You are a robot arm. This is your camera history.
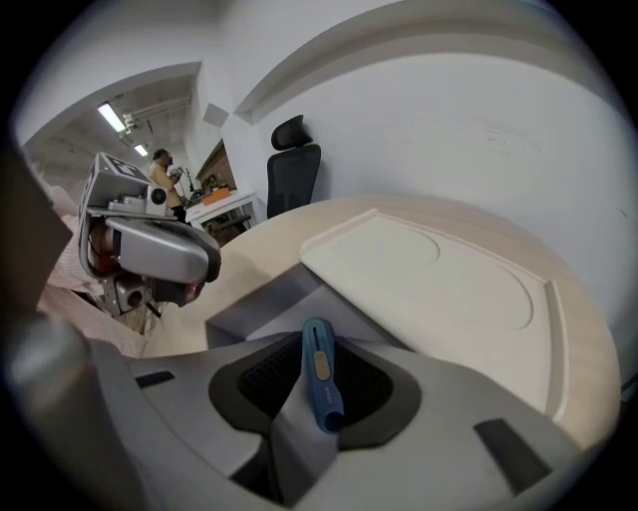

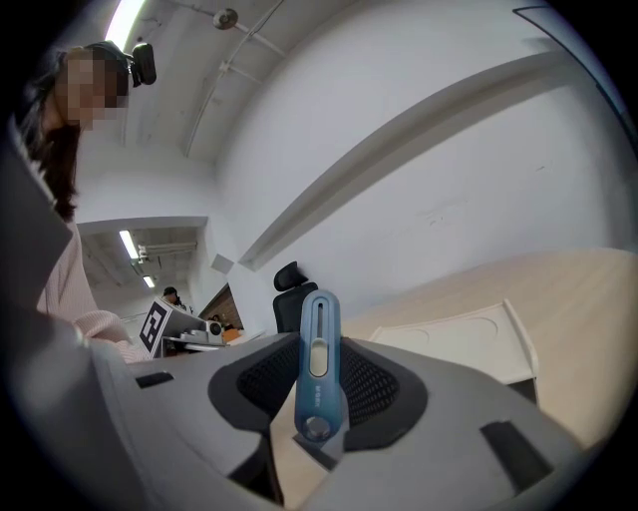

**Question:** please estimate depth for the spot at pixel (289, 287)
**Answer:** Approx. 115.5 cm

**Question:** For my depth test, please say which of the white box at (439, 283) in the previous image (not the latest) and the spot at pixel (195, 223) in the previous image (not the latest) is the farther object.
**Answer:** The spot at pixel (195, 223) in the previous image (not the latest)

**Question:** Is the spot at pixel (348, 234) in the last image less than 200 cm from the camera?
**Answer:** Yes

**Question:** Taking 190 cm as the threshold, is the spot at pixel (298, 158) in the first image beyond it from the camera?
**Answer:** No

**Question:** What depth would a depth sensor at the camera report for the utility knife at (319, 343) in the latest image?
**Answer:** Approx. 10.3 cm

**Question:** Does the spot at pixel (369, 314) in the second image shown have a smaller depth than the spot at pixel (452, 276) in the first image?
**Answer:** No

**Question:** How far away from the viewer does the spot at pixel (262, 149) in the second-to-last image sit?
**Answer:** Approx. 107.7 cm

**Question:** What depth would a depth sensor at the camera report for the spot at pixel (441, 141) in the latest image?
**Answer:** Approx. 50.2 cm

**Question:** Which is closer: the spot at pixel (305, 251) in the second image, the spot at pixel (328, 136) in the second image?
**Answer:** The spot at pixel (328, 136) in the second image

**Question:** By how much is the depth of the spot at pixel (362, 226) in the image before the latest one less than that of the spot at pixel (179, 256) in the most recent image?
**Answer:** 299.5 cm

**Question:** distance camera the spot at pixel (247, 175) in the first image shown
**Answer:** Approx. 122.5 cm

